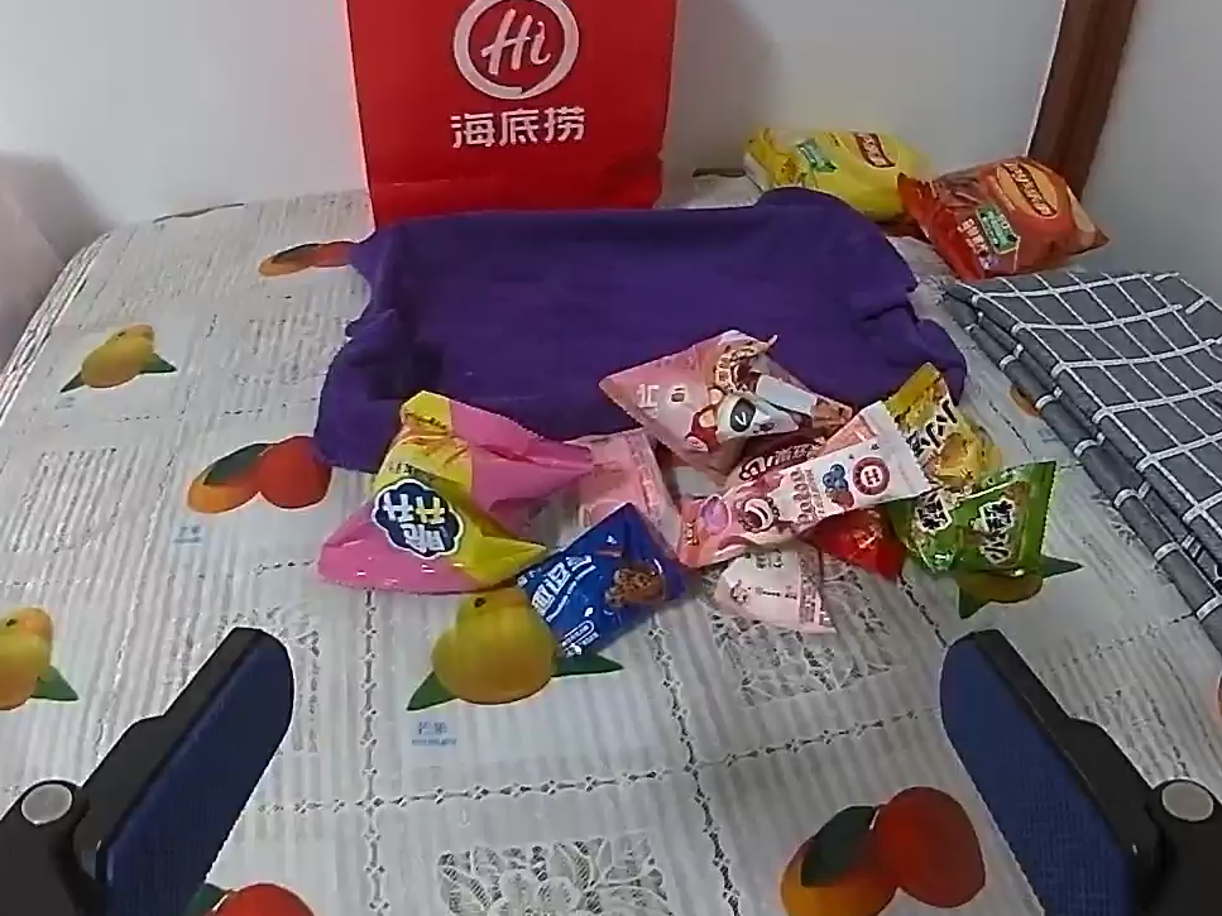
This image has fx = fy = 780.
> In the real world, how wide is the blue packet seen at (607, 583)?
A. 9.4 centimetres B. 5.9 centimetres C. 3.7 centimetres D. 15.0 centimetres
B
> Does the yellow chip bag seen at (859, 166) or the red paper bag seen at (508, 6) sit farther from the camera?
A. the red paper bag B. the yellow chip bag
B
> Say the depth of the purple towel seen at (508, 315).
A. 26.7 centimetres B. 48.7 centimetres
B
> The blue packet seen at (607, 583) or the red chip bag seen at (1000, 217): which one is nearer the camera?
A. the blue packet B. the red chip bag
A
